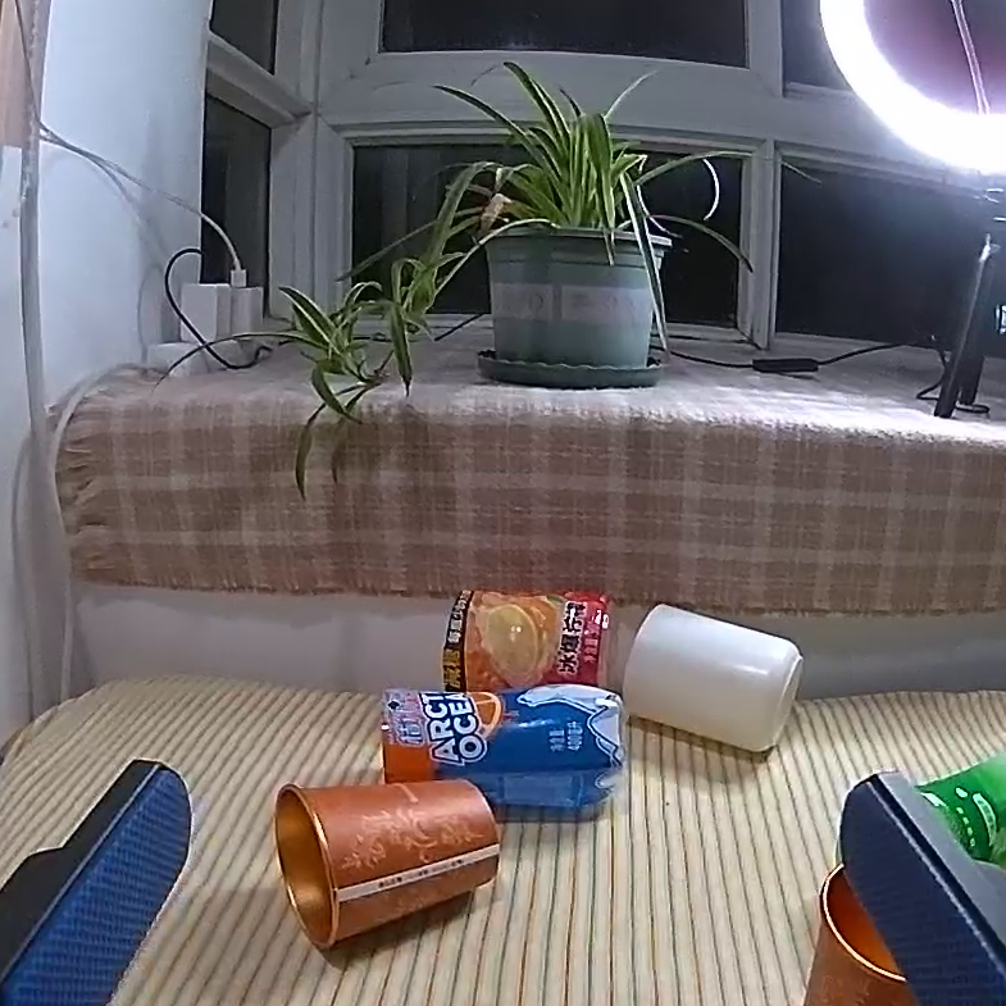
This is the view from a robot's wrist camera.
With the gripper opened to 4 centimetres, will the white cup at pixel (x=713, y=679) fit between the fingers?
a) Yes b) No
b)
What is the true length of the white cup at pixel (x=713, y=679), not its size in pixels?
a) 1.3 centimetres b) 5.1 centimetres c) 2.5 centimetres d) 10.1 centimetres
d)
Tell me which of the red-orange cup at pixel (x=364, y=859) and the white cup at pixel (x=713, y=679) sits nearer to the lens.
a) the red-orange cup b) the white cup
a)
